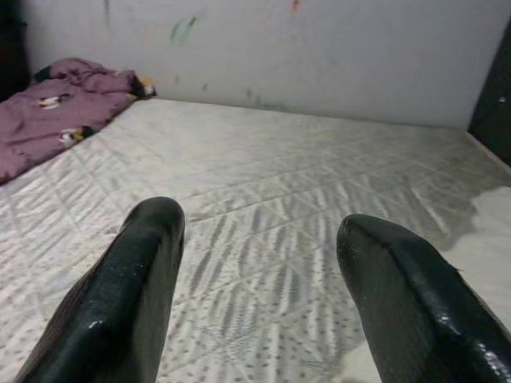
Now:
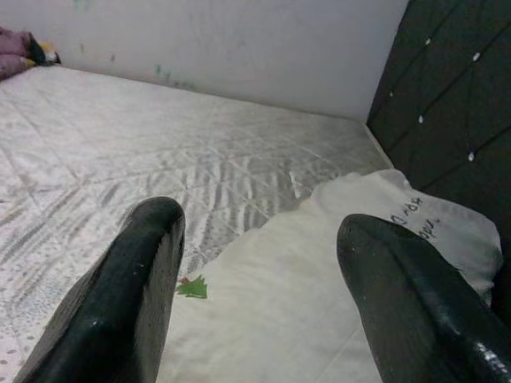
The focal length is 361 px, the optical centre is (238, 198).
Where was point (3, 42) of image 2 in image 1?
[111, 81]
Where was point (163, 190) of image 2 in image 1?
[301, 213]
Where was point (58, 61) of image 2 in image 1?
[154, 94]
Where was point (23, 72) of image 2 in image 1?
[129, 107]
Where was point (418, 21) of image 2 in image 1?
out of view
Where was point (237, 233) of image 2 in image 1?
hidden
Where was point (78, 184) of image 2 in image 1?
[223, 212]
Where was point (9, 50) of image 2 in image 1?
[116, 88]
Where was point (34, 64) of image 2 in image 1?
[136, 98]
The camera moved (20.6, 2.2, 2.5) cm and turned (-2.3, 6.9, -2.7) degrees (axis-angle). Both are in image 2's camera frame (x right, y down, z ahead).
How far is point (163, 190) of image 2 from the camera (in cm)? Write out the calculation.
In image 1: (301, 213)
Lens distortion: small
Corrected for the turn = (301, 213) rotated by (2.3, -6.9, 2.7) degrees = (256, 200)
Disparity in x = 256 - 163 = 93 px
Pixels from centre = 256 - 238 = 18 px
Depth = (focal length × move right - pixels from centre × move ahead) / disparity = (361 × 20.6 - 18 × 2.5) / 93 = (7436.6 - 45) / 93 = 7391.6 / 93 = 79.5 cm
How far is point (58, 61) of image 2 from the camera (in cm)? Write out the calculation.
In image 1: (154, 94)
Lens distortion: small
Corrected for the turn = (154, 94) rotated by (2.3, -6.9, 2.7) degrees = (111, 69)
Disparity in x = 111 - 58 = 53 px
Pixels from centre = 111 - 238 = -127 px
Depth = (focal length × move right - pixels from centre × move ahead) / disparity = (361 × 20.6 - (-127) × 2.5) / 53 = (7436.6 - (-317.5)) / 53 = 7754.1 / 53 = 146.3 cm
